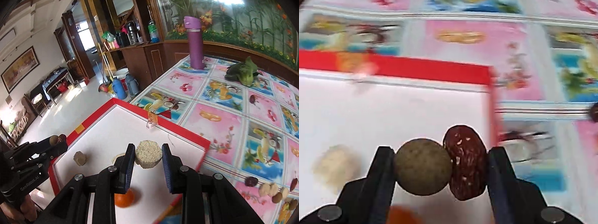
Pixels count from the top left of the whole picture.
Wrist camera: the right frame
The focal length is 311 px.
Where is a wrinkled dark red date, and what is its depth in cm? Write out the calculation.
Pixel: (465, 168)
Endpoints: (461, 125), (472, 198)
Size in pixels = sqrt((472 - 461)**2 + (198 - 125)**2) = 74 px
True size ~ 3.0 cm
Depth = focal length * true size / size in pixels = 311 * 3.0 / 74 = 12.6 cm
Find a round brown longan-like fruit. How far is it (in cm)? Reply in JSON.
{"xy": [421, 166], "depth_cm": 11.0}
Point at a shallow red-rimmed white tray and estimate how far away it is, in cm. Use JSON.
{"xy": [362, 66], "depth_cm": 26.1}
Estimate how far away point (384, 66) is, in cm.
26.9
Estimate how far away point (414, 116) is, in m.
0.253
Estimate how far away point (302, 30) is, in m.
0.341
